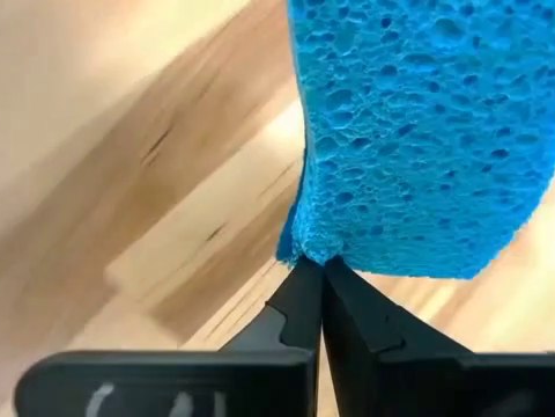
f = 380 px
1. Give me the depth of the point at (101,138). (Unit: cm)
Approximately 13.9 cm.
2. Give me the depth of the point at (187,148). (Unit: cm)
Approximately 14.9 cm.
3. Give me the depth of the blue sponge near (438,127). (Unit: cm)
Approximately 7.9 cm.
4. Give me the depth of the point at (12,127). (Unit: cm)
Approximately 13.0 cm.
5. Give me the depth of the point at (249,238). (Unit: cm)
Approximately 15.9 cm.
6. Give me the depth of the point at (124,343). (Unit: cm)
Approximately 14.4 cm.
